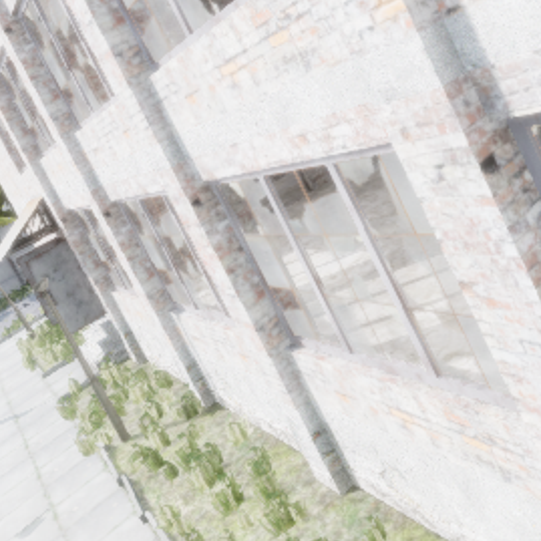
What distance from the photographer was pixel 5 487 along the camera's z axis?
13.8 m

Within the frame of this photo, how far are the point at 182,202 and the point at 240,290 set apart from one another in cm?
122

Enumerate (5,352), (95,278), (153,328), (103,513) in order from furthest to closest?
(5,352) > (95,278) > (153,328) > (103,513)

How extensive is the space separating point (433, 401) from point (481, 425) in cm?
51

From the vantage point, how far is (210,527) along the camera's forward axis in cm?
916

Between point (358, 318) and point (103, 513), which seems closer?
point (358, 318)

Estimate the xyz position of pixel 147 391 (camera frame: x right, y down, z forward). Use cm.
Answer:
(-244, 229, 1398)

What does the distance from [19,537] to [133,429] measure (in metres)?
2.46

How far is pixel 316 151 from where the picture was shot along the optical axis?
16.0ft

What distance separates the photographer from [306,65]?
4340 mm

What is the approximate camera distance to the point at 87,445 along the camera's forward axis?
13060 millimetres

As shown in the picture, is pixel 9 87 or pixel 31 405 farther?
pixel 31 405

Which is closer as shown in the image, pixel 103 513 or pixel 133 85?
pixel 133 85

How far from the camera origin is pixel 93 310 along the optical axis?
680 inches

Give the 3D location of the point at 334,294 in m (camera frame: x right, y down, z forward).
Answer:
(1.06, 0.32, 10.71)

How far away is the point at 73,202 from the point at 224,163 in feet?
27.9

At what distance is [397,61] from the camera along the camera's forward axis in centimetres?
330

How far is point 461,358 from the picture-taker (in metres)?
7.20

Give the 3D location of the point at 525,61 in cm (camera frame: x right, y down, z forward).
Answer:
(122, -99, 288)

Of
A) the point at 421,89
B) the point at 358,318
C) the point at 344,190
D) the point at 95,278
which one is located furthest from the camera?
the point at 95,278

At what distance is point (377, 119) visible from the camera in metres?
4.05

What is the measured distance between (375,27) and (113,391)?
13.6 meters

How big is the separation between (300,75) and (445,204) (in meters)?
1.53
